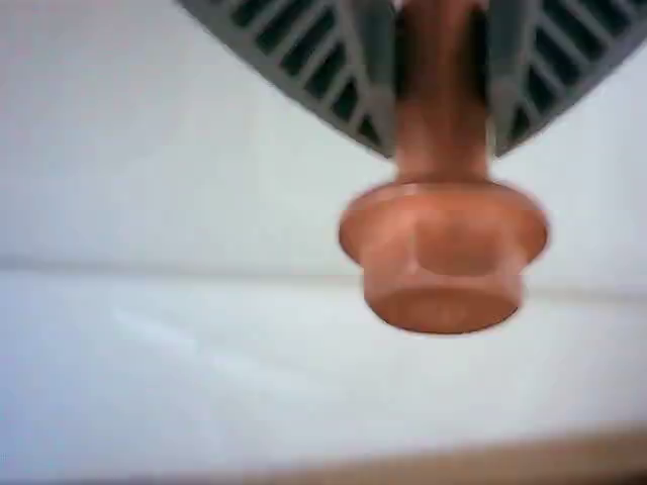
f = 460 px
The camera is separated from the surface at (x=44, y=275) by 0.190 meters.
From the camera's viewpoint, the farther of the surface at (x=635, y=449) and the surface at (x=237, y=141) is the surface at (x=635, y=449).
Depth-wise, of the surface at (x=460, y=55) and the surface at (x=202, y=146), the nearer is the surface at (x=460, y=55).
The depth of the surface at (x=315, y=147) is 0.206 meters.
